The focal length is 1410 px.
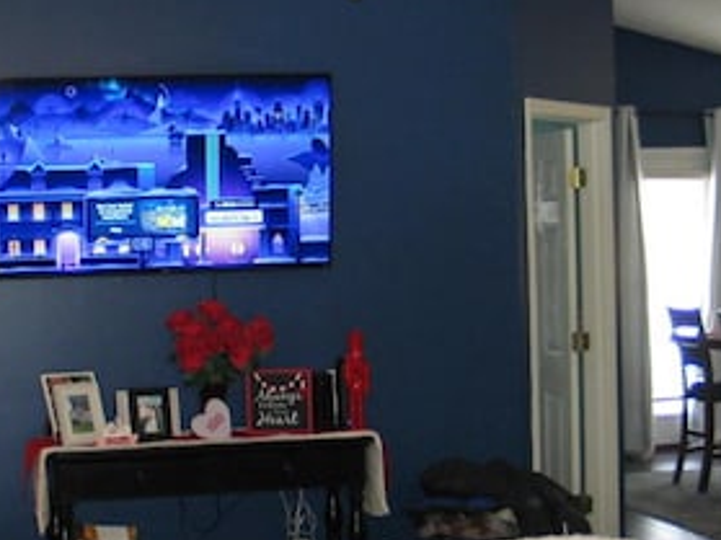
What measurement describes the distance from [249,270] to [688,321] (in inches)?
151

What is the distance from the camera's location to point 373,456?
5076 mm

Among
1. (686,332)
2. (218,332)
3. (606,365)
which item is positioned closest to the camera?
(218,332)

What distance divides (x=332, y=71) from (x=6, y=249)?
1.42 meters

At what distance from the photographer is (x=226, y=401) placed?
5.27 metres

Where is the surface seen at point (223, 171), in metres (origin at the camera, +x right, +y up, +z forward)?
(-0.52, 0.37, 5.33)

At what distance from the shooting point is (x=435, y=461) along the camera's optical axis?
5597 millimetres

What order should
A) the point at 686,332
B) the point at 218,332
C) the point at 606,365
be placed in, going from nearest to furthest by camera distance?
the point at 218,332, the point at 606,365, the point at 686,332

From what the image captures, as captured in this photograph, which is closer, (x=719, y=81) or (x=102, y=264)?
(x=102, y=264)

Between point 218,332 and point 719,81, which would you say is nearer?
point 218,332

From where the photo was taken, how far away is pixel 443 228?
5606 millimetres

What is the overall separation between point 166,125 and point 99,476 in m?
1.34

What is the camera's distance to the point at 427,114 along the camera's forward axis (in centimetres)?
559

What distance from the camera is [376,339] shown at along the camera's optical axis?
5.55 m

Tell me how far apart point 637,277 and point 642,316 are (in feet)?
0.82

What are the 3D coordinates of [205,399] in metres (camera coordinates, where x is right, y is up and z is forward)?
(-0.56, -0.47, 5.09)

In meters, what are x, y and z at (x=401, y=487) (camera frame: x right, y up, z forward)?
(0.16, -0.86, 5.58)

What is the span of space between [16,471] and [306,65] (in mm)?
1902

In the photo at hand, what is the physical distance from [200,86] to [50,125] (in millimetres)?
578

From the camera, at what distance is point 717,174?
371 inches

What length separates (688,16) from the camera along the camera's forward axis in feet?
28.4

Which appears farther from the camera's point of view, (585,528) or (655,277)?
(655,277)

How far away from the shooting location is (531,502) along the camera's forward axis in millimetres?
5298
